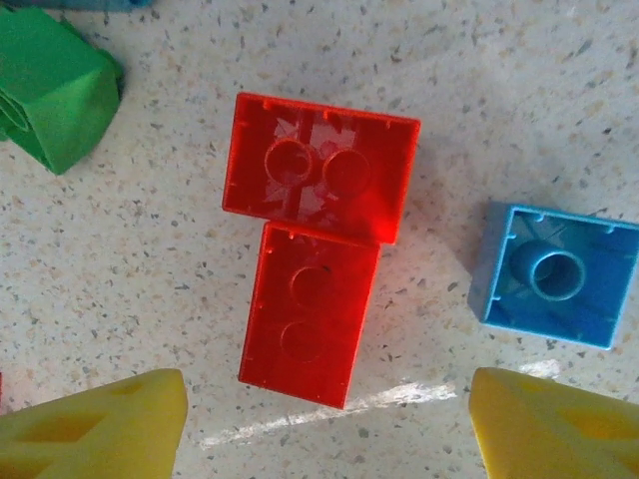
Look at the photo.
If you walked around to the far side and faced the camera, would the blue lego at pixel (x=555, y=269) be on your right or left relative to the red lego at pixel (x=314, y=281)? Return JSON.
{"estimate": "left"}

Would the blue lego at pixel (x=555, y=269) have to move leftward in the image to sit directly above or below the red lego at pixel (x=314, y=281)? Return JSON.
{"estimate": "yes"}

